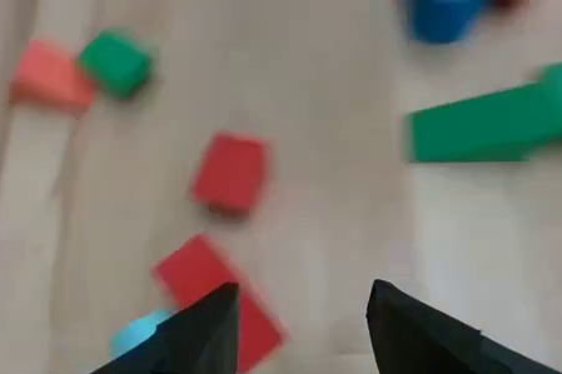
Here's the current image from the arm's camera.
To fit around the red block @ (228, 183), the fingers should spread 32 mm.
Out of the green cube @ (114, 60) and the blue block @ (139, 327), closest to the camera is the blue block.
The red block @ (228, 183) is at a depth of 200 mm.
